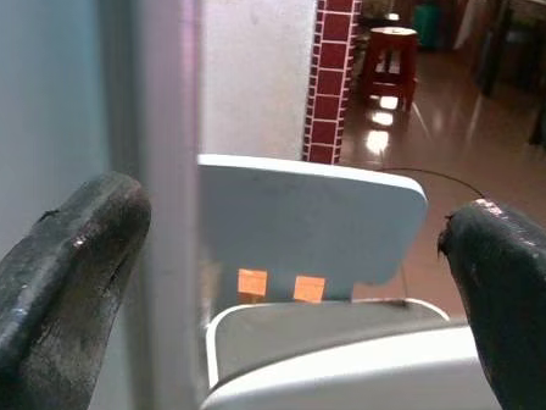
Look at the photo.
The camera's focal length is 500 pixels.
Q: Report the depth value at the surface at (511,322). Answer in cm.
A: 8.0 centimeters
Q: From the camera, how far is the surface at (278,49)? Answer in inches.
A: 34.4 inches
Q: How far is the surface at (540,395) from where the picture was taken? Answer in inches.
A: 2.9 inches
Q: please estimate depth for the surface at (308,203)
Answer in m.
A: 0.638 meters
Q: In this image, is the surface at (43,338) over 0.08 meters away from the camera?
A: No
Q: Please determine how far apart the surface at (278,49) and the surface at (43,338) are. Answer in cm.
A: 86.8 centimeters
